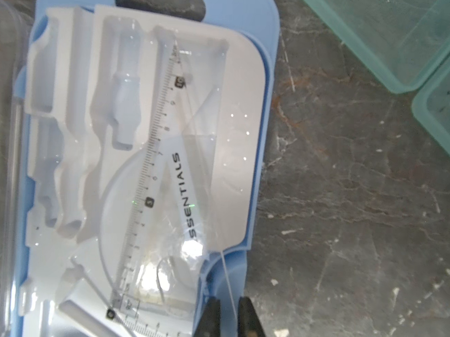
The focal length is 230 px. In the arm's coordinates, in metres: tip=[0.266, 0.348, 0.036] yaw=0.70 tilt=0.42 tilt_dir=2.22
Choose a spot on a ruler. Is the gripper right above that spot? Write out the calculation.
Ruler: at (159, 317)
Where the gripper would land: (232, 278)
Offset right in the image ≈ -0.032 m
Offset up in the image ≈ -0.008 m
Image right, in the arm's axes = (cos(yaw), sin(yaw)) = (cos(0.70), sin(0.70)) = (0.765, 0.644)
Image up, in the arm's axes = (-sin(yaw), cos(yaw)) = (-0.644, 0.765)
Move = offset right · image right + offset up · image up = -0.032 · (0.765, 0.644) + (-0.008) · (-0.644, 0.765) = (-0.019, -0.027) m
Target = tip + move = (0.266, 0.348) + (-0.019, -0.027) = (0.247, 0.321) m
Length of the move = √((-0.019)² + (-0.027)²) = 0.033 m
Lined up (within 0.02 m)? 0.033 ≥ 0.02, so no
